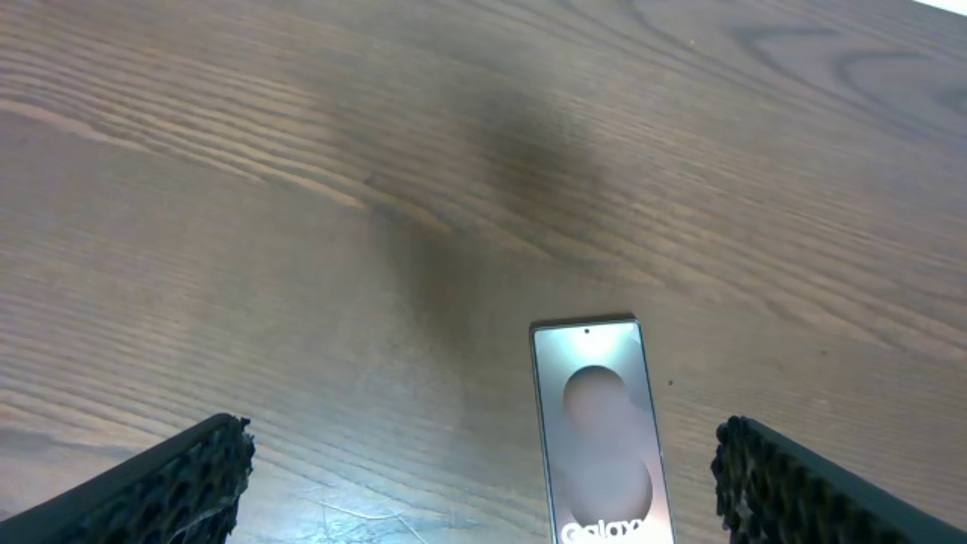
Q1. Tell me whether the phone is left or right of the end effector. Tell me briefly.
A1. The phone is positioned to the gripper's right.

